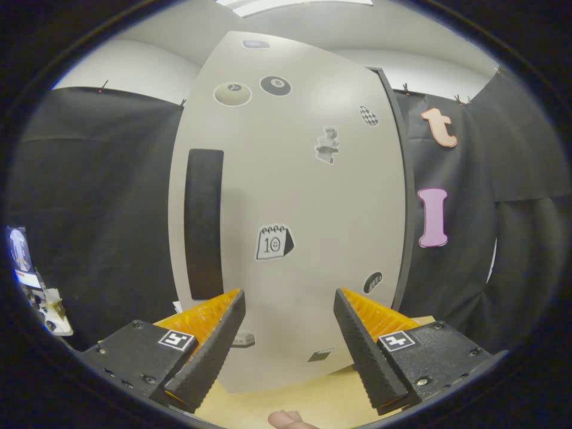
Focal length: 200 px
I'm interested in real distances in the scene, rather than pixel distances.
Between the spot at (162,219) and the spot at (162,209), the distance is 6.7 cm.
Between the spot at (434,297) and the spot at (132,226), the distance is 164.8 cm.
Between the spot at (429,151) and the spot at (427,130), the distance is 14.2 cm.
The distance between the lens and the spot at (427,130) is 72.3 cm.
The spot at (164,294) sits 90.6 cm from the camera.
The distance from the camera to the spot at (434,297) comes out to 71.4 cm.
